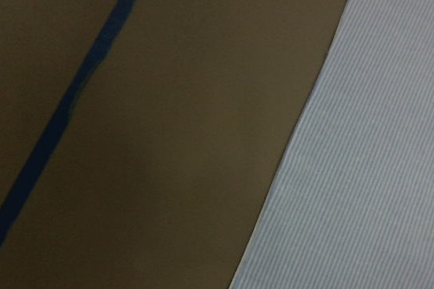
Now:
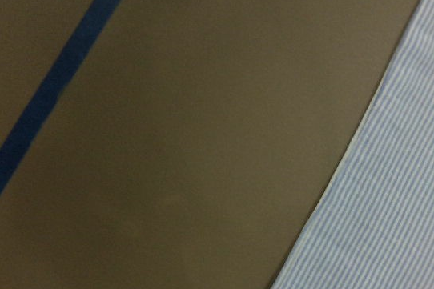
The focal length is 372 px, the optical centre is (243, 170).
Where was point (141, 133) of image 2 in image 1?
[75, 256]
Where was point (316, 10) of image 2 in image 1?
[213, 143]
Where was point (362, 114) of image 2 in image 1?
[255, 222]
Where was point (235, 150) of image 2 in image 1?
[153, 262]
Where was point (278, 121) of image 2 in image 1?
[187, 235]
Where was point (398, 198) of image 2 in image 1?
[287, 288]
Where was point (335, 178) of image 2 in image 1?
[236, 277]
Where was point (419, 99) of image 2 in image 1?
[299, 206]
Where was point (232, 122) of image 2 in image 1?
[150, 239]
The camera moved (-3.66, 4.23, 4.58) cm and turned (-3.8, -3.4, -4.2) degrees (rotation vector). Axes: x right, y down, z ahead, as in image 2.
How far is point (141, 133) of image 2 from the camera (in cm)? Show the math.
Match in image 1: (75, 256)
Lens distortion: small
With the camera's turn undone = (75, 256) rotated by (3.8, 3.4, 4.2) degrees = (98, 217)
Disparity in y = 217 - 133 = 84 px
Pixels from centre = 217 - 170 = 47 px
Depth = (focal length · move down - pixels from centre · move ahead) / disparity = (372 · 4.23 - 47 · 4.58) / 84 = (1573.56 - 215.26) / 84 = 1358.3 / 84 = 16.2 cm
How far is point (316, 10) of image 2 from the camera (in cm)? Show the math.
Match in image 1: (213, 143)
Lens distortion: small
With the camera's turn undone = (213, 143) rotated by (3.8, 3.4, 4.2) degrees = (238, 117)
Disparity in y = 117 - 10 = 107 px
Pixels from centre = 117 - 170 = -53 px
Depth = (focal length · move down - pixels from centre · move ahead) / disparity = (372 · 4.23 - (-53) · 4.58) / 107 = (1573.56 - (-242.74)) / 107 = 1816.3 / 107 = 17.0 cm
